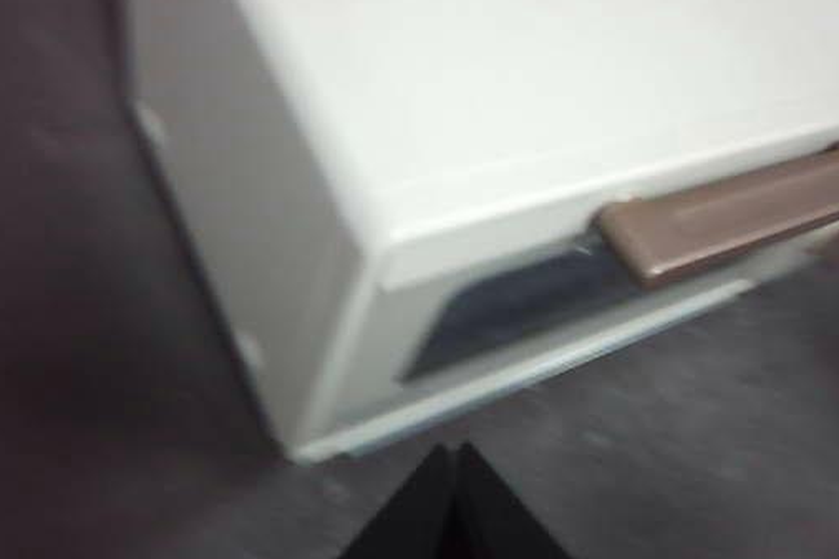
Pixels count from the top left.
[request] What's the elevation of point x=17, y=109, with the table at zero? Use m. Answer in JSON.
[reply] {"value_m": 0.000}
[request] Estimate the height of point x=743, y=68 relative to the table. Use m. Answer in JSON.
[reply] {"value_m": 0.208}
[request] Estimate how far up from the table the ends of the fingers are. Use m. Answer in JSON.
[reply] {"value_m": 0.235}
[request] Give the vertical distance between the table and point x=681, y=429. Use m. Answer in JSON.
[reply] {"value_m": 0.000}
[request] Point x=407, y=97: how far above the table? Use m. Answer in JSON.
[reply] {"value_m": 0.206}
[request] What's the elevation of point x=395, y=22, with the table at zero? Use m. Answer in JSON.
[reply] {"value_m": 0.207}
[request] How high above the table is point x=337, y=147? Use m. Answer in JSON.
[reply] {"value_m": 0.203}
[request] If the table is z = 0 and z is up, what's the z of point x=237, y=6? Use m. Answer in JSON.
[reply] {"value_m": 0.198}
